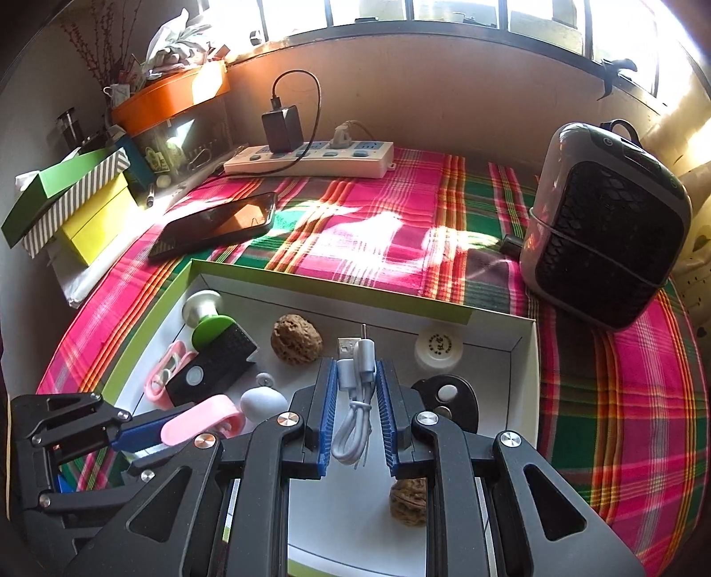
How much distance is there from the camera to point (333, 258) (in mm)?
221

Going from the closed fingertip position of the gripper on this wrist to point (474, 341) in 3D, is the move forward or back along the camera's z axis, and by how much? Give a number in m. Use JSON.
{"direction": "forward", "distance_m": 0.023}

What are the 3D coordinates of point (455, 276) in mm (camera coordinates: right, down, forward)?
(78, -16, 198)

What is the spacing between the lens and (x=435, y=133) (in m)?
0.37

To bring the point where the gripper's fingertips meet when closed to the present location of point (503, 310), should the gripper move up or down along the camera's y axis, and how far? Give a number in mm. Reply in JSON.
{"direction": "up", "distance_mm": 28}

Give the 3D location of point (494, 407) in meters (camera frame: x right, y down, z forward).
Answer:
(0.079, 0.062, 0.130)

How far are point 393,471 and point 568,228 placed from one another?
0.16 metres

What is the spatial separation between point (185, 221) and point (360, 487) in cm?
33.2

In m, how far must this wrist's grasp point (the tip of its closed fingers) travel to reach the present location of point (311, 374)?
0.04

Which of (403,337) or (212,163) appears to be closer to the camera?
(403,337)

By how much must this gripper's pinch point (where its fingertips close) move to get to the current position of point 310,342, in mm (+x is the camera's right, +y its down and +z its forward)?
(-24, -12, 16)

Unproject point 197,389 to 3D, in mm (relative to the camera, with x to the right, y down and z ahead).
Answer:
(-90, 53, 133)

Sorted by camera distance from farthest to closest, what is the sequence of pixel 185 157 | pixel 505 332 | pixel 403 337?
1. pixel 185 157
2. pixel 403 337
3. pixel 505 332

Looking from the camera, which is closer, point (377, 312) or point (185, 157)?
point (377, 312)

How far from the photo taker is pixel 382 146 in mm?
320

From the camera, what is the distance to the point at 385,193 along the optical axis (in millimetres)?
287

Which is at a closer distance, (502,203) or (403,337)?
(403,337)

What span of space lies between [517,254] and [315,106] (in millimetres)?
426

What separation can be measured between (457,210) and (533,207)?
4.43 inches

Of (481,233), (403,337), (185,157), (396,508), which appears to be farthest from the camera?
(185,157)

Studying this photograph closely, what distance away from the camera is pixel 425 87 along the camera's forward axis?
1.046 feet

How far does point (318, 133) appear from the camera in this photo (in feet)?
1.45

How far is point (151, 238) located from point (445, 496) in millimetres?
407

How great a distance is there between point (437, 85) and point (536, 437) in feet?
1.46

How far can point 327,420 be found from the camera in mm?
81

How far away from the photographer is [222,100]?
41.1 centimetres

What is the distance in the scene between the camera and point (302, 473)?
0.214ft
